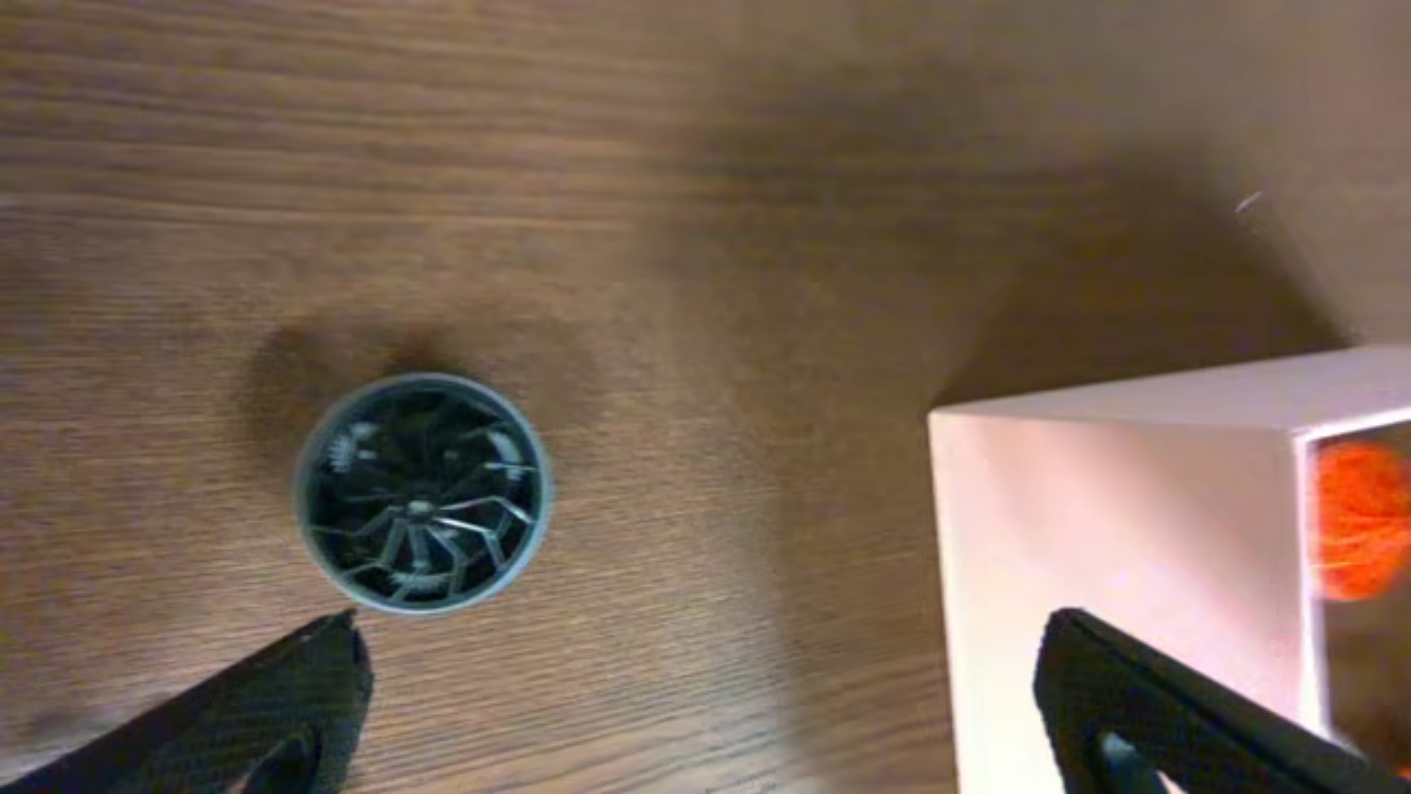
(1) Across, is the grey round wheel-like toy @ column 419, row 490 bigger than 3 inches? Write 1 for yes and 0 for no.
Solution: 0
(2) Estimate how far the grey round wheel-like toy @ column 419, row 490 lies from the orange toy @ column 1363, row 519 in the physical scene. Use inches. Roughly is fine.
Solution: 11 inches
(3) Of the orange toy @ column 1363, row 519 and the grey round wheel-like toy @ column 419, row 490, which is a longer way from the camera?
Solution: the orange toy
